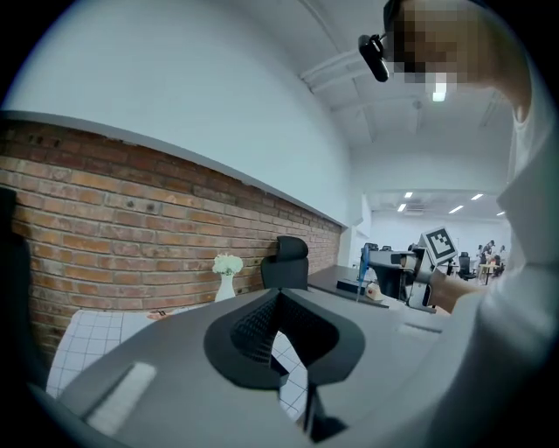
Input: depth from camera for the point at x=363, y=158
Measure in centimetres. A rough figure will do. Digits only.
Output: 213
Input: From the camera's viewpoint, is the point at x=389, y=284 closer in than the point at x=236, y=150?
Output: Yep.
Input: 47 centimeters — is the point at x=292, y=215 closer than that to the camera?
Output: Nope.
